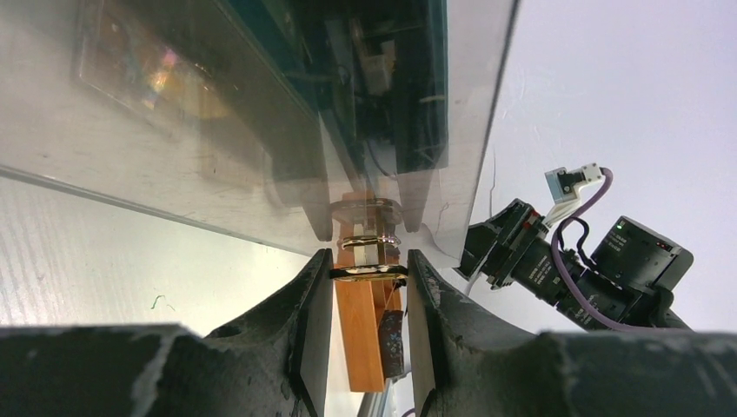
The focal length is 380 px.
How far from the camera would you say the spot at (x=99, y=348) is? approx. 1.3 inches
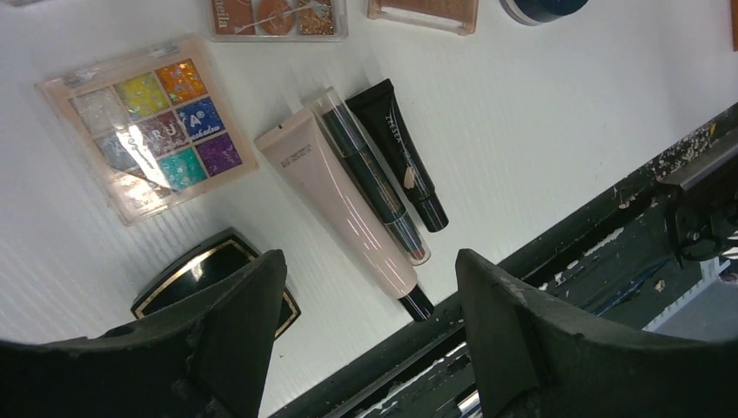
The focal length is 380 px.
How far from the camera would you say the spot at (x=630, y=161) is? approx. 12.5 inches
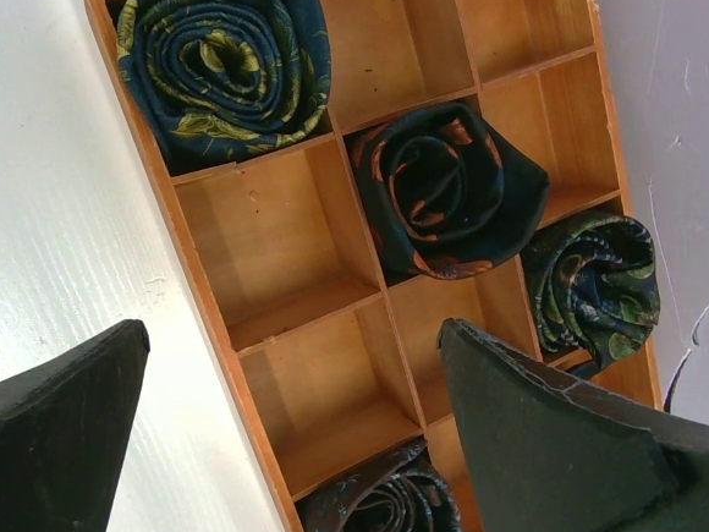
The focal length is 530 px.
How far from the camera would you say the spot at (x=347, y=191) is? approx. 10.4 inches
